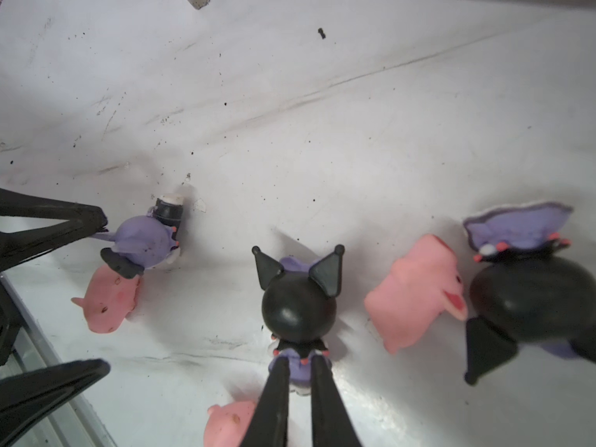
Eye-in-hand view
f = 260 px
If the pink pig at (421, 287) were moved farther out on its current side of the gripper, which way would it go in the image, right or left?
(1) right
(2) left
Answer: 1
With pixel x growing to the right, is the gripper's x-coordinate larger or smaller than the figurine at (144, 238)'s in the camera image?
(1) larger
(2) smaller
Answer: 1
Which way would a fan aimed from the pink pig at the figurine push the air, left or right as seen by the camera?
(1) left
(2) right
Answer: 1
